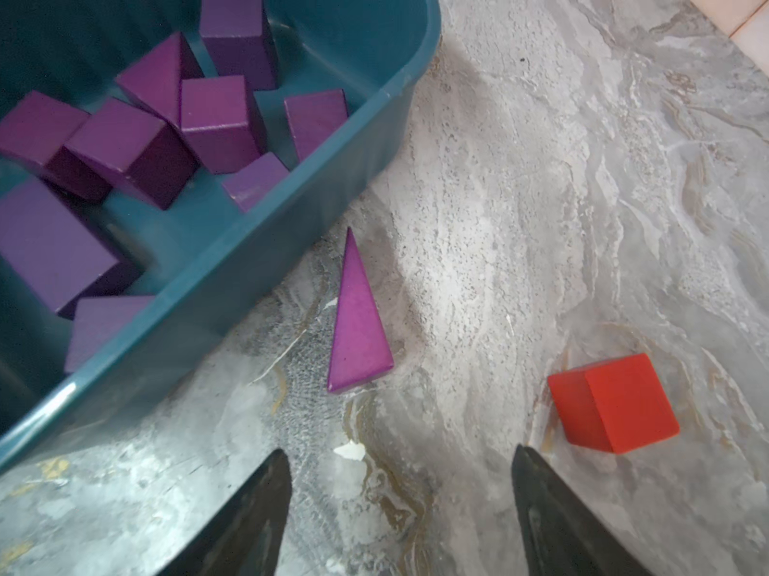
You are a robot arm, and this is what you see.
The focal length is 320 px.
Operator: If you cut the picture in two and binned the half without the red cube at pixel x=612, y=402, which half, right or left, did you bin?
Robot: left
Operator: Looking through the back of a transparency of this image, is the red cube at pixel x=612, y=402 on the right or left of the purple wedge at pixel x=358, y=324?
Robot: left
